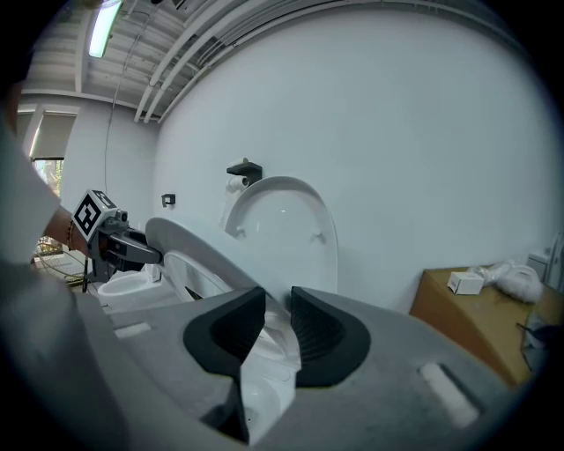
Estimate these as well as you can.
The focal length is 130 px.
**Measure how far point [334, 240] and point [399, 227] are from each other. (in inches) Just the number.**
12.8

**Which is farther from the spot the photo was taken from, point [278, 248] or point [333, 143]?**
point [333, 143]

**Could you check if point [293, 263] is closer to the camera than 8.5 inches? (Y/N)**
N

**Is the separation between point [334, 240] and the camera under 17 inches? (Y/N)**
Y

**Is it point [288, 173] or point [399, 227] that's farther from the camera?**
point [288, 173]

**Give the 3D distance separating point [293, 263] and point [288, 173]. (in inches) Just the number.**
16.2

